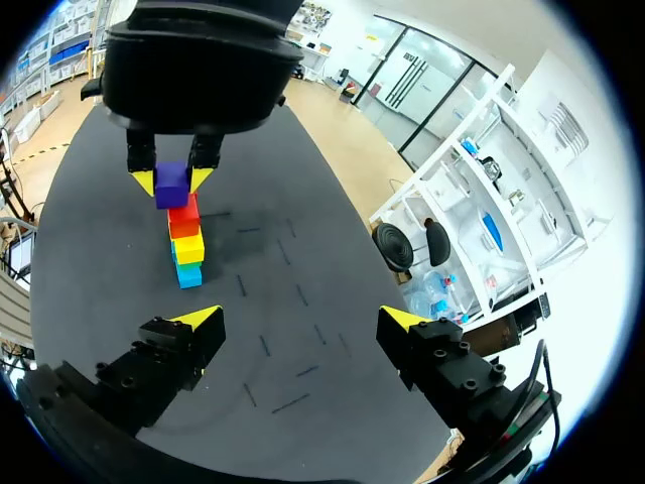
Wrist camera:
Check which of the purple cube at (172, 184) and the pyramid at (188, 247) is farther from the camera.
=> The pyramid
i need the depth for the surface at (318, 112)
=> Approximately 249.5 centimetres
How far is the surface at (143, 193) from where the picture was taken?
=> Approximately 27.5 centimetres
Hey, which is nearer the camera, the surface at (250, 372) or the surface at (477, 195)?
=> The surface at (250, 372)
